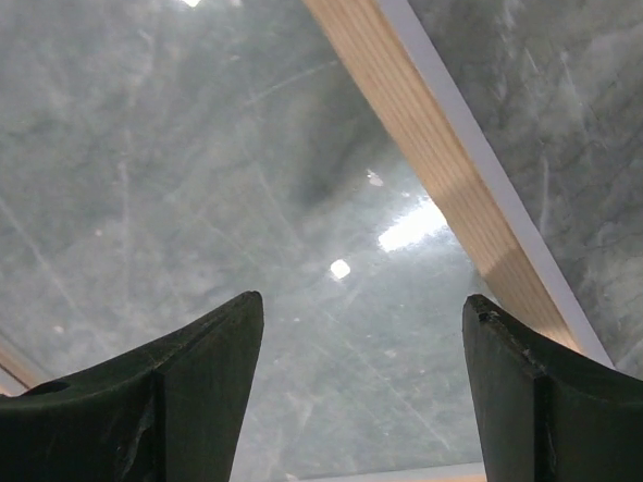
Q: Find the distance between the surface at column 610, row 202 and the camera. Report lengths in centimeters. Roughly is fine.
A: 12 cm
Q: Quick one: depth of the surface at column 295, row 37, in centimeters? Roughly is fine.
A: 13 cm
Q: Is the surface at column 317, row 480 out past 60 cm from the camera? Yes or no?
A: no
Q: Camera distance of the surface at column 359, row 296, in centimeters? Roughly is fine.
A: 18 cm
